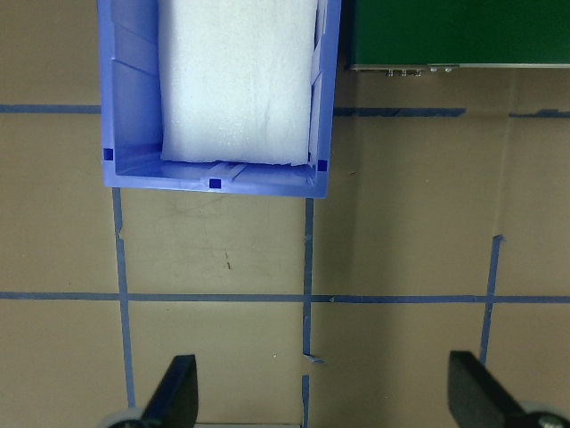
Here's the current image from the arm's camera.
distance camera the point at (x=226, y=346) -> roughly 0.559 m
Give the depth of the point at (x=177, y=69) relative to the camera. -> roughly 0.449 m
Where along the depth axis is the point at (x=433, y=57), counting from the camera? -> roughly 0.412 m
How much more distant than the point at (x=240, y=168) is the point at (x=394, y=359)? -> roughly 0.111 m
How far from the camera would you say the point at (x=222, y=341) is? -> roughly 0.557 m
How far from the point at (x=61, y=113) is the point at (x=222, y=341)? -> roughly 0.349 m
